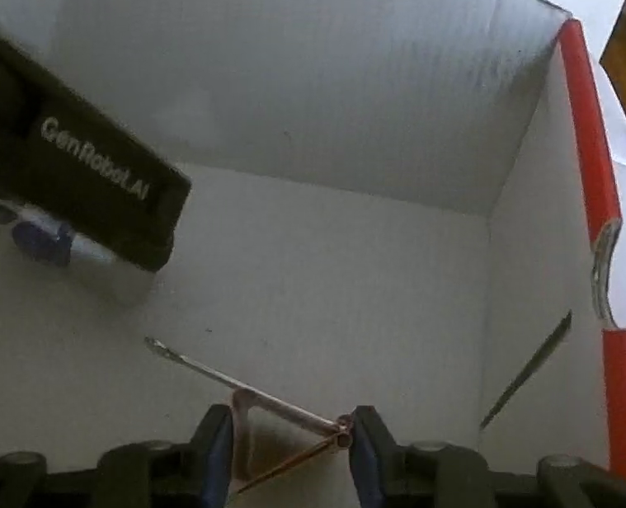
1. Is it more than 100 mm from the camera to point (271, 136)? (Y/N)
Y
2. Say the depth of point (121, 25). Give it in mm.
Somewhere near 216 mm.
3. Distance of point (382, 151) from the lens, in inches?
Depth: 9.6 in.
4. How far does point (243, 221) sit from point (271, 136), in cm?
They're about 3.7 cm apart.
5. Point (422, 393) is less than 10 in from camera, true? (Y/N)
Y
